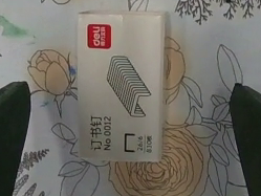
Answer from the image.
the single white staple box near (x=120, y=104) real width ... 1.2 inches
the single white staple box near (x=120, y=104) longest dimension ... 2.1 inches
